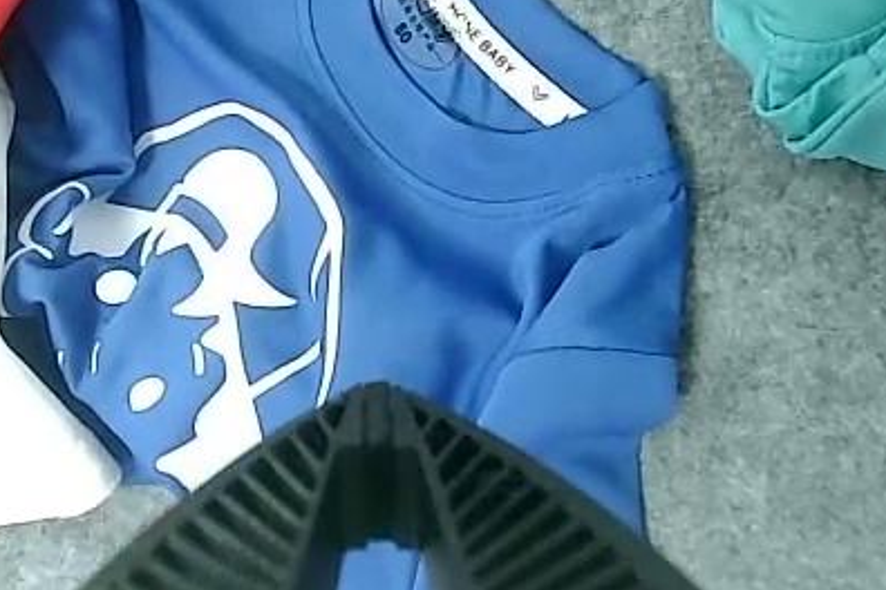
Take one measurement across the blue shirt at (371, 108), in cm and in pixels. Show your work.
Physical span ~ 20.2 cm
Edge pixels: (9, 79), (665, 133)
Span in pixels = sqrt((665 - 9)**2 + (133 - 79)**2) = 658 px
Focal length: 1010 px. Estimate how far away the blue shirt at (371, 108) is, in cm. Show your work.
Distance from the camera = focal length * physical span / span in pixels = 1010 * 20.2 / 658 = 31.0 cm
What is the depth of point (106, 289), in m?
0.297
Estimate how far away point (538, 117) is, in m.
0.281
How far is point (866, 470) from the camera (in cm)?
25.4
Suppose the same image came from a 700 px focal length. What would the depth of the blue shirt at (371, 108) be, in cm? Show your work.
Distance from the camera = focal length * physical span / span in pixels = 700 * 20.2 / 658 = 21.5 cm
